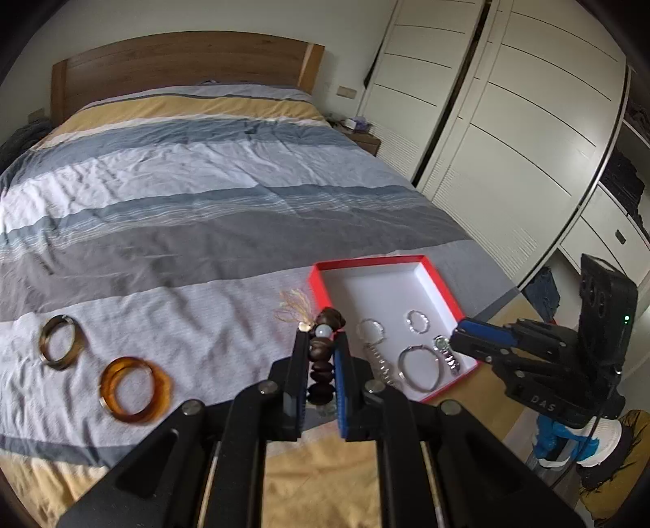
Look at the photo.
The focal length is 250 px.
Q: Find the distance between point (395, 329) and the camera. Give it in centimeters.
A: 33 centimeters
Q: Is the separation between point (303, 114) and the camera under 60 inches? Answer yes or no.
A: yes
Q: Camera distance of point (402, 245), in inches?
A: 18 inches
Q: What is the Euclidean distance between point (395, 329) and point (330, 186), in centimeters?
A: 40 centimeters
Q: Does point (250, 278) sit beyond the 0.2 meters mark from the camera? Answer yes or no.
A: yes
